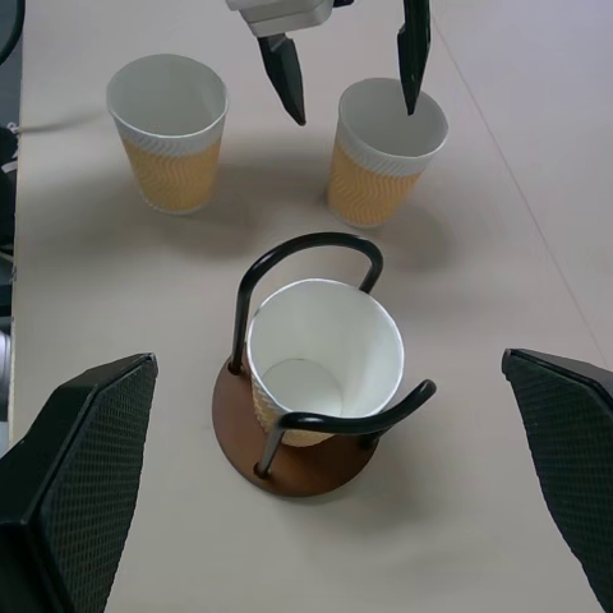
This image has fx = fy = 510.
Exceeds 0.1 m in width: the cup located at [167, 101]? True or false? false
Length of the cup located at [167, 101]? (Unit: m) 0.099
